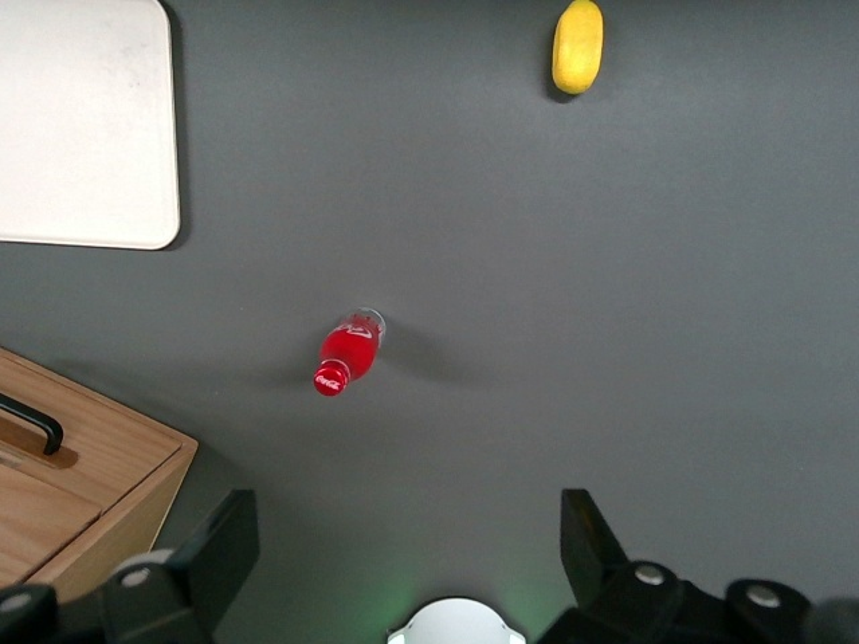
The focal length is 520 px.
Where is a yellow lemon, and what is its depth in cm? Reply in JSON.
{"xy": [580, 44], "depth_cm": 50.8}
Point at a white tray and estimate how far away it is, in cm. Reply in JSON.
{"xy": [82, 122], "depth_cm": 56.9}
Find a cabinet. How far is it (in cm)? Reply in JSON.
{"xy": [95, 470], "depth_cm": 53.0}
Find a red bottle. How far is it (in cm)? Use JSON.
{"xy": [348, 352], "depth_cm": 48.7}
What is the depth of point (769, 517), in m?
0.684
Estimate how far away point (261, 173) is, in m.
0.583
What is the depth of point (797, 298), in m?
0.615
